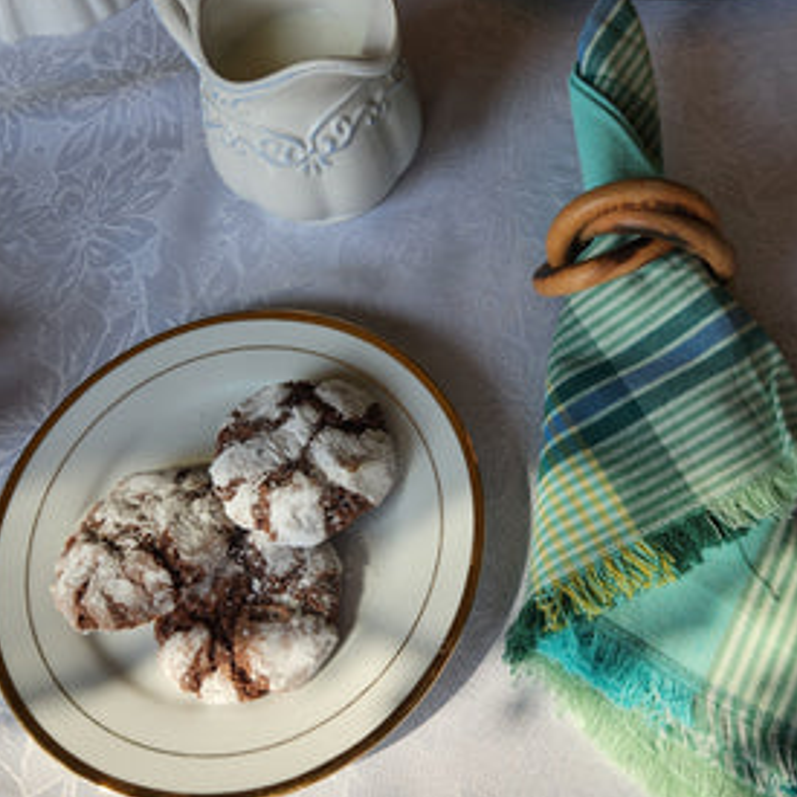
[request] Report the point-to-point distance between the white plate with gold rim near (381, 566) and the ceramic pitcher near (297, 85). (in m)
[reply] Roughly 0.152 metres.
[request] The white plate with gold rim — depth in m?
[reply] Roughly 0.405 metres.
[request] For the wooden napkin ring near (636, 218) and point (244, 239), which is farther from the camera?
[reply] Point (244, 239).
